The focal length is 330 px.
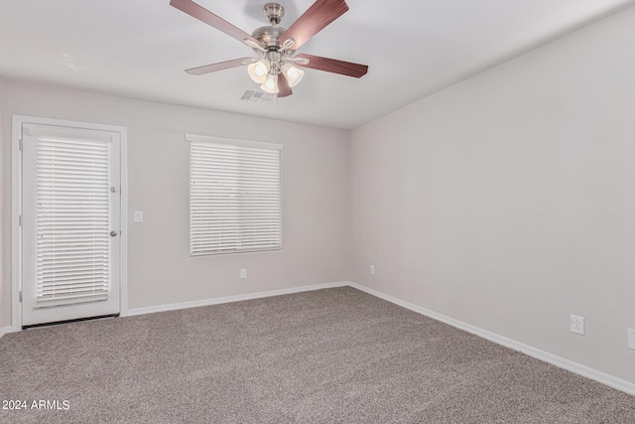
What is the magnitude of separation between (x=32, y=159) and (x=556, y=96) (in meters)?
4.85

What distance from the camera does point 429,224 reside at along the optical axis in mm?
3754

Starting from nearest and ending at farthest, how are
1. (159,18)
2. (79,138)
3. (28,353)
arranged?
(159,18), (28,353), (79,138)

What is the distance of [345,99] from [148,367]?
128 inches

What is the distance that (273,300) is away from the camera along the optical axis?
4.38m

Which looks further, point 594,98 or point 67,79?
point 67,79

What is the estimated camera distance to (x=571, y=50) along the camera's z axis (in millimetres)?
2457

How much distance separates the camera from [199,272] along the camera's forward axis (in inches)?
164

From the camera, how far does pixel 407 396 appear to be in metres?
2.12

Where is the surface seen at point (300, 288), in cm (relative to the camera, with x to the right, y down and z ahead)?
(-25, 112, 483)

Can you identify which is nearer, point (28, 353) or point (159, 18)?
point (159, 18)

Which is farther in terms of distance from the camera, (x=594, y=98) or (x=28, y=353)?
(x=28, y=353)

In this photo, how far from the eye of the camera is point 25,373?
244cm

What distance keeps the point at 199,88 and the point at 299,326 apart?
8.84ft

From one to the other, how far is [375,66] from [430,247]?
6.68 feet

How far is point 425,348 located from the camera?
2865 mm

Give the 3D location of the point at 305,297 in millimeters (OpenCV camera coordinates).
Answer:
(-170, 1168, 4504)

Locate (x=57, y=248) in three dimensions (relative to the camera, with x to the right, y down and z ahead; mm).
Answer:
(-2742, 387, 3465)

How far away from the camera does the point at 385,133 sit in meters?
4.44

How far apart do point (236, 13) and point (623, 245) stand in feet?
9.83

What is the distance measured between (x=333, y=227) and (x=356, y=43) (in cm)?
301

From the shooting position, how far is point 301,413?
1953 millimetres

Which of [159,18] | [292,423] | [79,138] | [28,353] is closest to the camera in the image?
[292,423]
